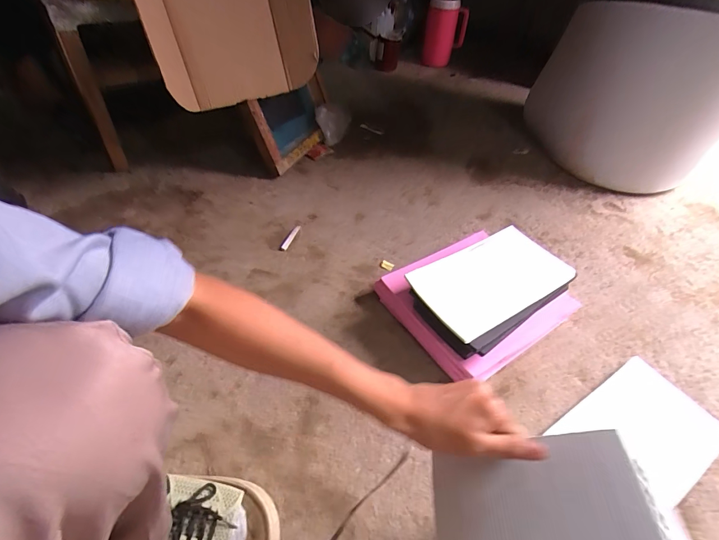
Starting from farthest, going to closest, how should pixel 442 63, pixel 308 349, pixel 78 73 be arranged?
pixel 442 63 → pixel 78 73 → pixel 308 349

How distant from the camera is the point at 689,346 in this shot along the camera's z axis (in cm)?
69.8

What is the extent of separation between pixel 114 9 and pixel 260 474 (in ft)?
3.298

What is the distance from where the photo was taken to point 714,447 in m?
0.560

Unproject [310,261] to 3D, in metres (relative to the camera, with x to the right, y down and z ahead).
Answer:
(-0.108, -0.021, 0.779)

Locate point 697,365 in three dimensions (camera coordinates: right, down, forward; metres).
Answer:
(0.622, 0.174, 0.674)

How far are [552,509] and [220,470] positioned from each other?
1.381 ft

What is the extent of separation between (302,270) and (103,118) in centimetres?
64.9

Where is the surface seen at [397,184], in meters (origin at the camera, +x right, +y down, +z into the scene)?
(0.109, -0.245, 1.012)

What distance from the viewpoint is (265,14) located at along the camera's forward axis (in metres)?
0.819

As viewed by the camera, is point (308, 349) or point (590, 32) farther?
point (590, 32)

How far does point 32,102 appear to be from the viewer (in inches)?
42.33

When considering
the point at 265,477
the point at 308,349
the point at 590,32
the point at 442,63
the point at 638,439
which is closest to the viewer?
the point at 308,349

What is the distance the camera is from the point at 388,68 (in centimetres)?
178.6

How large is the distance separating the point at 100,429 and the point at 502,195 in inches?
40.40

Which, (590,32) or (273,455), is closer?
(273,455)

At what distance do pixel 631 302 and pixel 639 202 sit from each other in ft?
1.461

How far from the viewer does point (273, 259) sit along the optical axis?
2.543 ft

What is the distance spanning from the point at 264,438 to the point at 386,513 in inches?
7.79

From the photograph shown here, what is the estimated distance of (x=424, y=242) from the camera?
2.802 feet

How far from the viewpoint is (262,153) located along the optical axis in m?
0.962

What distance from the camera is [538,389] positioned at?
62.0 centimetres

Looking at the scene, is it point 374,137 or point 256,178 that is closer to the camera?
point 256,178
